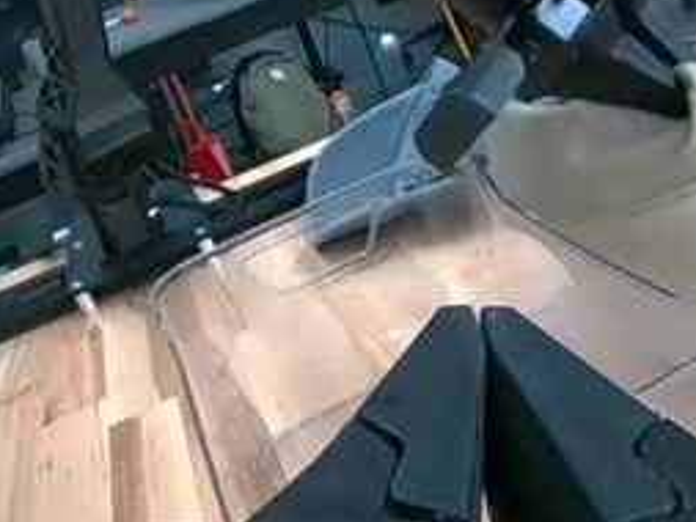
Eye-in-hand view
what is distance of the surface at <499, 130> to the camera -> 15.9 inches
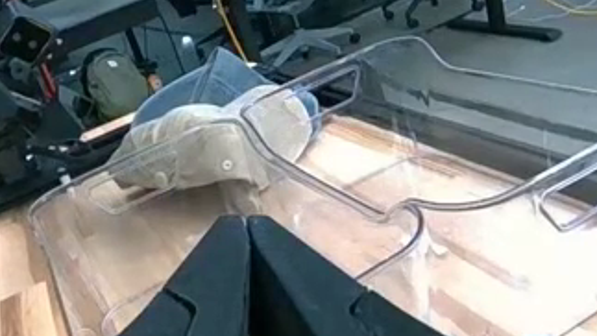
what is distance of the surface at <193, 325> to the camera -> 2.6 inches
